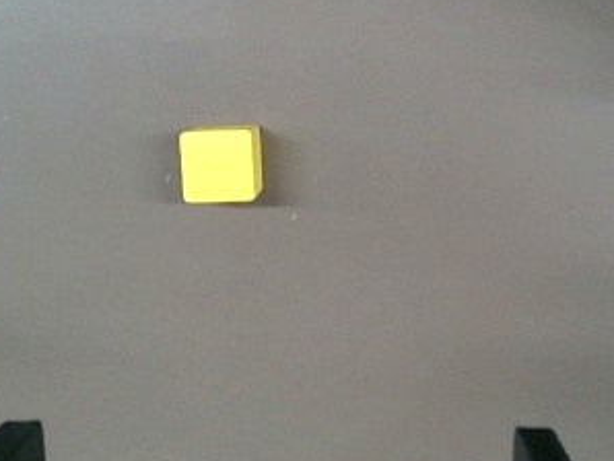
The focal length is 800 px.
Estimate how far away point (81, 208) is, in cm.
60.3
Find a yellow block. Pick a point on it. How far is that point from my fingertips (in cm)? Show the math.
Where the fingertips would meet: at (286, 447), depth ≈ 16.4 cm
Yellow block: at (221, 165), depth ≈ 54.4 cm
Ahead = object depth - fingertip depth = 54.4 - 16.4 = 38.0 cm
Right of the fingertips ≈ -6.9 cm
Down from the fingertips ≈ -5.4 cm
Straight-line distance = √(ahead² + right² + down²) = √(38.0² + (-6.9)² + (-5.4)²) = 39.0 cm
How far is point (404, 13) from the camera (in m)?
0.581
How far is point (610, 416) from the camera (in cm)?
60.9
